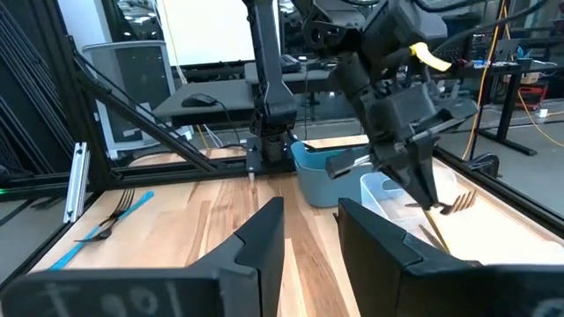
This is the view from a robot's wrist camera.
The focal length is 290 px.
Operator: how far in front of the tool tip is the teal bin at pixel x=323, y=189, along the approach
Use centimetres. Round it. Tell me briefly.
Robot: About 33 cm.
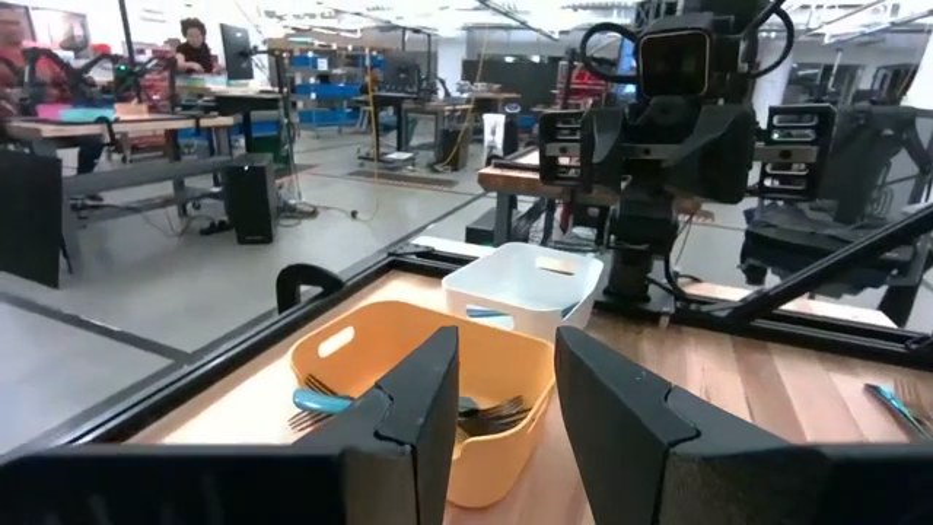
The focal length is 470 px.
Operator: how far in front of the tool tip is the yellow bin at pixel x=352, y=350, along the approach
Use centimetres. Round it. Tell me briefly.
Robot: About 30 cm.
